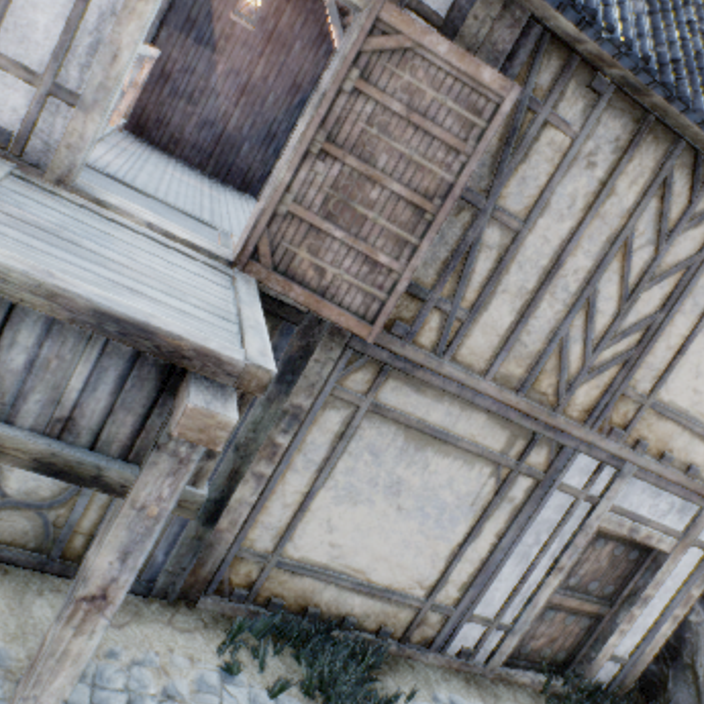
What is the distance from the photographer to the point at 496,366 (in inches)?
232

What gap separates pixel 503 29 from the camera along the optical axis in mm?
4781

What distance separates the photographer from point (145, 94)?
9296 millimetres

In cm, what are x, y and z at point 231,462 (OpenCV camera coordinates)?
(-100, 93, 571)

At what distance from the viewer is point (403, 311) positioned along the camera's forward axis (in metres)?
5.54

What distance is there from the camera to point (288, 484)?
5982mm

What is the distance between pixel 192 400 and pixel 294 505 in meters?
3.22

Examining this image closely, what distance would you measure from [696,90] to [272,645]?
19.8ft

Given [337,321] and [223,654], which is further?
[223,654]

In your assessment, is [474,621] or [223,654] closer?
[223,654]

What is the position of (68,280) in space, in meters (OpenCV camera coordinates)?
(-1.32, -0.34, 3.18)

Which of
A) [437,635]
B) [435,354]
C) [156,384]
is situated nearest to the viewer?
[156,384]

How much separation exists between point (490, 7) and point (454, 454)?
3.86m

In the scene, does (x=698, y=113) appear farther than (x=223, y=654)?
No

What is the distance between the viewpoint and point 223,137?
9.70 m

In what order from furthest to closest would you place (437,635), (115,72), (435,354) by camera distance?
(437,635)
(435,354)
(115,72)

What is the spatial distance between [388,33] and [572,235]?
2332 mm

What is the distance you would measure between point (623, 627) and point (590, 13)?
6.70 m

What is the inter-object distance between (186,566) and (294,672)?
139 centimetres

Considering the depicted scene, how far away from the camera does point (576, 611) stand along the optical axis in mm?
7519

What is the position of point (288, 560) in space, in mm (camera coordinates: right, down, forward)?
(-563, 1946, 6298)

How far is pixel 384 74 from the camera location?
15.0 ft

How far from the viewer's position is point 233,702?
5.51m
